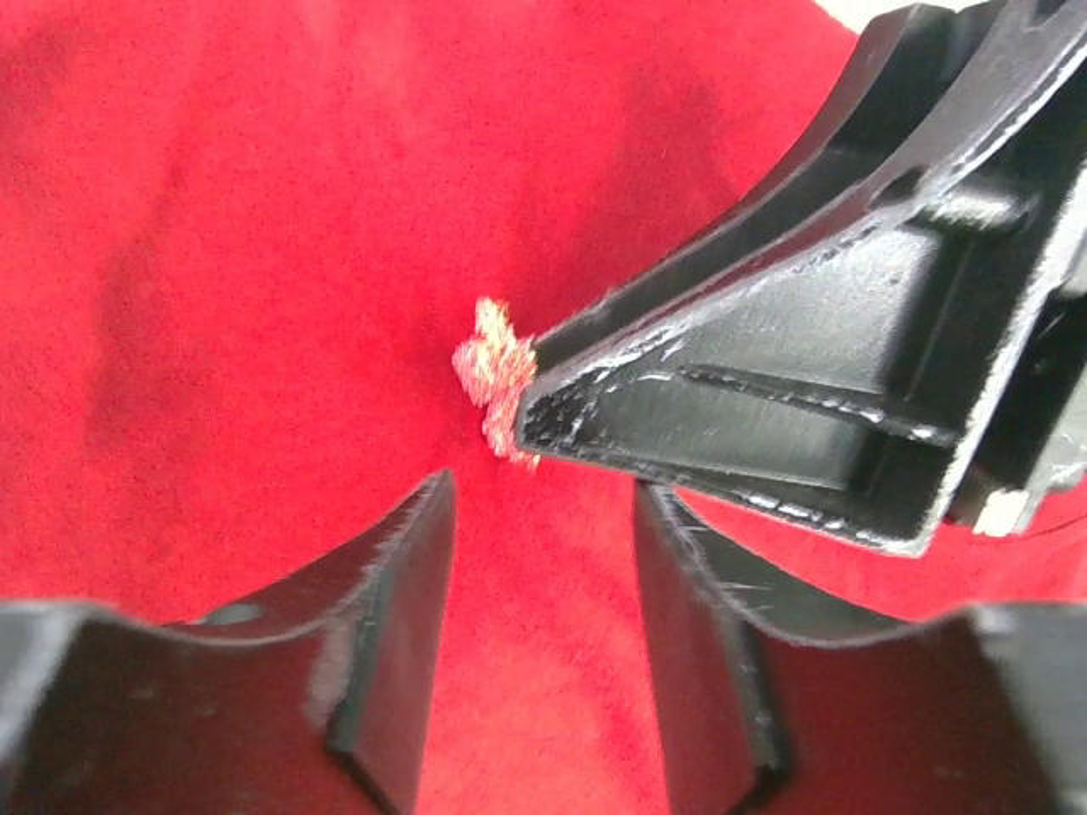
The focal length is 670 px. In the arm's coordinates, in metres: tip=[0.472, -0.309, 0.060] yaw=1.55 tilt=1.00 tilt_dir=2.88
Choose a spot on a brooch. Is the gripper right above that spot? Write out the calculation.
Brooch: pixel (495, 377)
Going straight down, the gripper lands at: (491, 485)
Gap right in the image ≈ -0.007 m
Gap up in the image ≈ 0.027 m
Image right, in the arm's axes = (cos(yaw), sin(yaw)) = (cos(1.55), sin(1.55)) = (0.021, 1.000)
Image up, in the arm's axes = (-sin(yaw), cos(yaw)) = (-1.000, 0.021)
Move = gap right × image right + gap up × image up = -0.007 × (0.021, 1.000) + 0.027 × (-1.000, 0.021) = (-0.027, -0.006) m
New position = tip + move = (0.472, -0.309) + (-0.027, -0.006) = (0.445, -0.315) m
Length of the move = √((-0.027)² + (-0.006)²) = 0.028 m
Lined up (within 0.02 m)? 0.028 ≥ 0.02, so no
